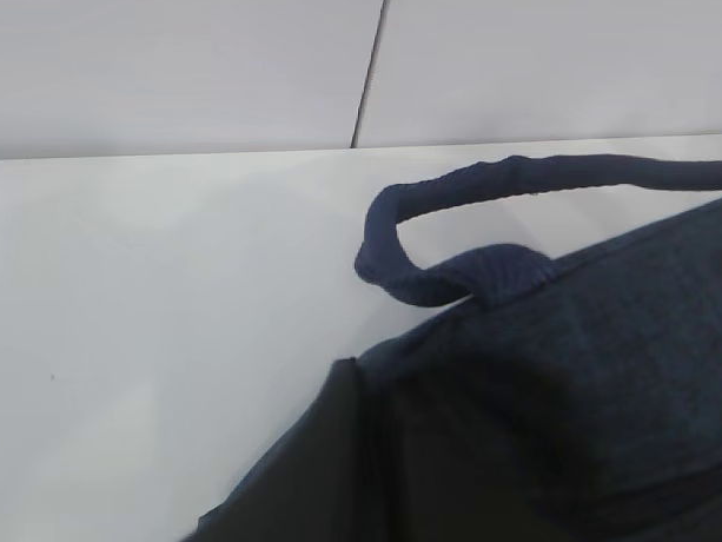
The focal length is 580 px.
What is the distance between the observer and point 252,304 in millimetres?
306

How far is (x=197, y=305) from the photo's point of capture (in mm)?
299

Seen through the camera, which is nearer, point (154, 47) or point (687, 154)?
point (154, 47)

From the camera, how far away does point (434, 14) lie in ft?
1.06

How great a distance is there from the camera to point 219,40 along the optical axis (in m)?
0.31

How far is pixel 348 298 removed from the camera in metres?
0.32

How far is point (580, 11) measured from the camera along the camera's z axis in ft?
1.14

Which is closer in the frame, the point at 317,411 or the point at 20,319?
the point at 317,411

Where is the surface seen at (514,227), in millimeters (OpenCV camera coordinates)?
(101, -29, 383)

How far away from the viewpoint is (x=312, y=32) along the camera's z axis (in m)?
0.31

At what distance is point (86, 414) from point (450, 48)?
0.914 ft

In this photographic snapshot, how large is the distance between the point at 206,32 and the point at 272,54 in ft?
0.12

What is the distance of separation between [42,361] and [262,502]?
23.7 cm

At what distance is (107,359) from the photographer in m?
0.27

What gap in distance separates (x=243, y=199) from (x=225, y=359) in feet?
0.34

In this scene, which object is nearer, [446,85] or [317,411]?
[317,411]

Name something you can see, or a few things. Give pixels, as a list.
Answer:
- loop handle (479, 186)

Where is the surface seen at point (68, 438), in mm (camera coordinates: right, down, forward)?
(-124, 71, 252)
